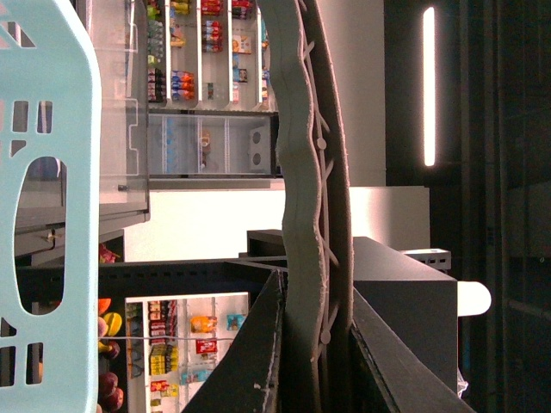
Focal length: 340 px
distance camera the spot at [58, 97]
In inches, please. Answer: 9.4
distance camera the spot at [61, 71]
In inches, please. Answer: 9.4
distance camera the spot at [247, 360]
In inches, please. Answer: 2.5
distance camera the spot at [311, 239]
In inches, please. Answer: 2.9
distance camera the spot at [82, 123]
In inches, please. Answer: 9.5
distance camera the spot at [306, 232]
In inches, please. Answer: 2.9
